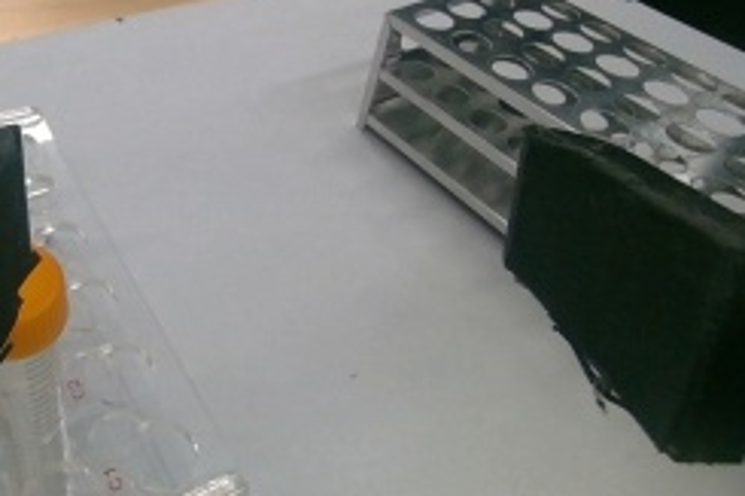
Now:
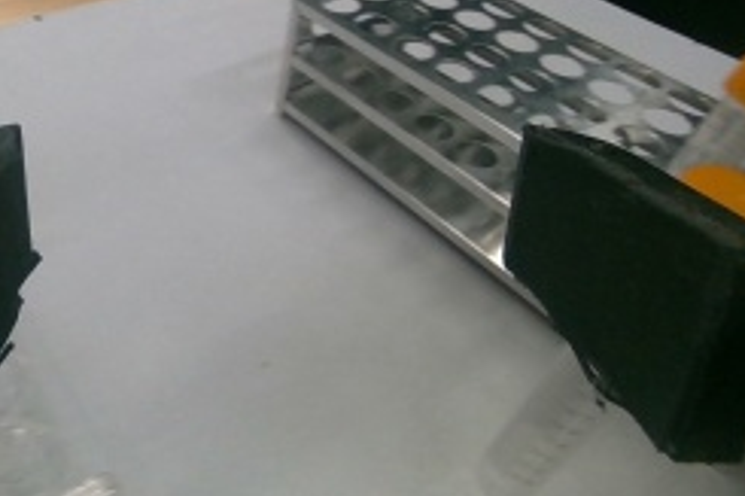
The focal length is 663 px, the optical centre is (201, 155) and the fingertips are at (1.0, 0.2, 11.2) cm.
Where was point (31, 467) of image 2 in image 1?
[159, 460]
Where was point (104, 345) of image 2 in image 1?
[203, 347]
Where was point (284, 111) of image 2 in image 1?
[366, 123]
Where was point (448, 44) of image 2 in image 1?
[541, 65]
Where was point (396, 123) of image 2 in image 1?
[488, 141]
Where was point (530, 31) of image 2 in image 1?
[631, 57]
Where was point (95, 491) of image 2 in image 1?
[228, 488]
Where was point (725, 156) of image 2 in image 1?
out of view
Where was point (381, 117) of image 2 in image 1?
[472, 134]
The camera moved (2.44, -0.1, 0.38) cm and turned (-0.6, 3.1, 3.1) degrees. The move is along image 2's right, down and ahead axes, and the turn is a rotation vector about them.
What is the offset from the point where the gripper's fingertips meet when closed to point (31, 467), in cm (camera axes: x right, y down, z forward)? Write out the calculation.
Same point in image 1: (159, 460)
Lens distortion: small
Without the rotation = (159, 460) rotated by (0.6, -3.1, -3.1) degrees = (140, 456)
Disparity in x = 140 - 31 = 109 px
Pixels from centre = 140 - 201 = -61 px
Depth = (focal length * move right - pixels from centre * move ahead) / disparity = (663 * 2.44 - (-61) * 0.38) / 109 = (1617.72 - (-23.18)) / 109 = 1640.9 / 109 = 15.1 cm
Right of the camera = (x - centre x) * depth / focal length = (31 - 201) * 15.1 / 663 = -3.9 cm
Down from the camera = (y - centre y) * depth / focal length = (467 - 155) * 15.1 / 663 = 7.1 cm
Offset = (right, down, depth) - fingertips = (-3.9, 7.1, 15.1) - (1.0, 0.2, 11.2) = (-4.9, 6.9, 3.9) cm
Between the fingers? no
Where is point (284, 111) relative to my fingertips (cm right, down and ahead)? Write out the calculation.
Same point in image 1: (366, 123)
Lens distortion: small
Without the rotation = (366, 123) rotated by (0.6, -3.1, -3.1) degrees = (326, 109)
Disparity in x = 326 - 284 = 42 px
Pixels from centre = 326 - 201 = 125 px
Depth = (focal length * move right - pixels from centre * move ahead) / disparity = (663 * 2.44 - 125 * 0.38) / 42 = (1617.72 - 47.5) / 42 = 1570.22 / 42 = 37.4 cm
Right of the camera = (x - centre x) * depth / focal length = (284 - 201) * 37.4 / 663 = 4.7 cm
Down from the camera = (y - centre y) * depth / focal length = (111 - 155) * 37.4 / 663 = -2.5 cm
Offset = (right, down, depth) - fingertips = (4.7, -2.5, 37.4) - (1.0, 0.2, 11.2) = (3.7, -2.7, 26.2) cm
Between the fingers? no
